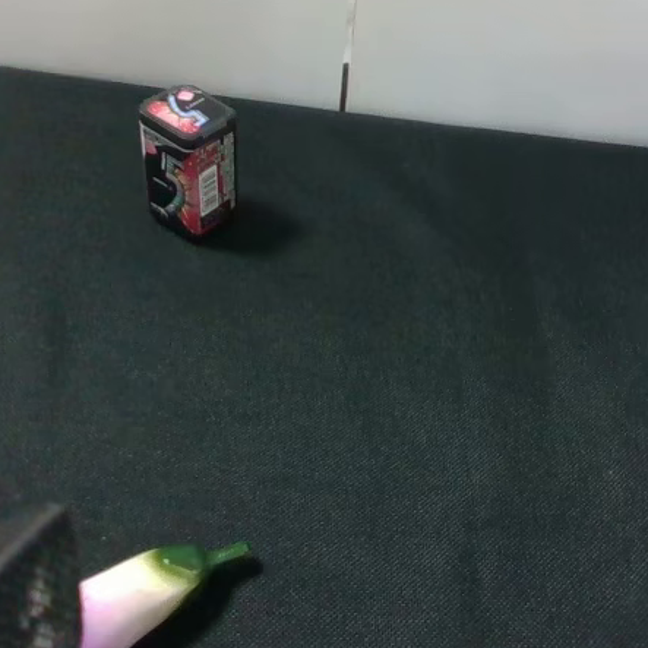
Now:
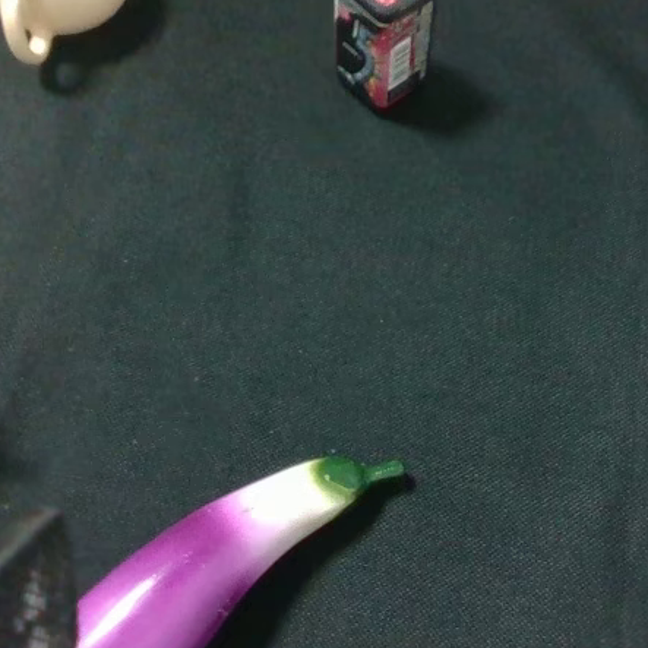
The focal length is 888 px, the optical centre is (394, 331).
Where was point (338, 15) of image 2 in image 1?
[146, 151]
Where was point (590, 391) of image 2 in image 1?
[424, 456]
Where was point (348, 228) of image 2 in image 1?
[172, 340]
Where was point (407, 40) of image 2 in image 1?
[213, 167]
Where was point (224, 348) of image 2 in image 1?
[48, 463]
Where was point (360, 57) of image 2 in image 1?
[170, 188]
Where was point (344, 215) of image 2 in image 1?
[167, 329]
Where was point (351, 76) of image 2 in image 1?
[164, 210]
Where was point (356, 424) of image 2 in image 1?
[195, 518]
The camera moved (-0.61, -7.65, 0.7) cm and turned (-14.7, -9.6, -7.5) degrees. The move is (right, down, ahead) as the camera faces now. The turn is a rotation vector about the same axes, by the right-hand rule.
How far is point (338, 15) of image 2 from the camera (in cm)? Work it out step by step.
In image 1: (146, 151)
Lens distortion: small
With the camera's turn undone = (146, 151) rotated by (14.7, 9.6, 7.5) degrees = (328, -119)
Disparity in y = -119 - 15 = -134 px
Pixels from centre = -119 - 331 = -450 px
Depth = (focal length × move down - pixels from centre × move ahead) / disparity = (888 × (-7.65) - (-450) × 0.7) / (-134) = (-6793.2 - (-315)) / (-134) = -6478.2 / (-134) = 48.3 cm
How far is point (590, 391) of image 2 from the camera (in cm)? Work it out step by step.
In image 1: (424, 456)
Lens distortion: small
With the camera's turn undone = (424, 456) rotated by (14.7, 9.6, 7.5) degrees = (573, 240)
Disparity in y = 240 - 391 = -151 px
Pixels from centre = 240 - 331 = -91 px
Depth = (focal length × move down - pixels from centre × move ahead) / disparity = (888 × (-7.65) - (-91) × 0.7) / (-151) = (-6793.2 - (-63.7)) / (-151) = -6729.5 / (-151) = 44.6 cm
